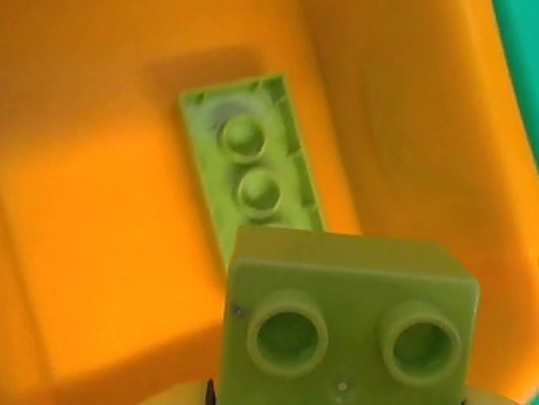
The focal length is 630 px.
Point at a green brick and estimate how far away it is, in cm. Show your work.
Position in the image: (350, 327)
Edges: (221, 358), (463, 381)
Apparent span = √((463 - 221)² + (381 - 358)²) = 243 px
True span ≈ 3.1 cm
Distance from the camera = focal length · true span / apparent span = 630 · 3.1 / 243 = 8.0 cm
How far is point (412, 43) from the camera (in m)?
0.147
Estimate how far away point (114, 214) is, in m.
0.173
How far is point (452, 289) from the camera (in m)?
0.077
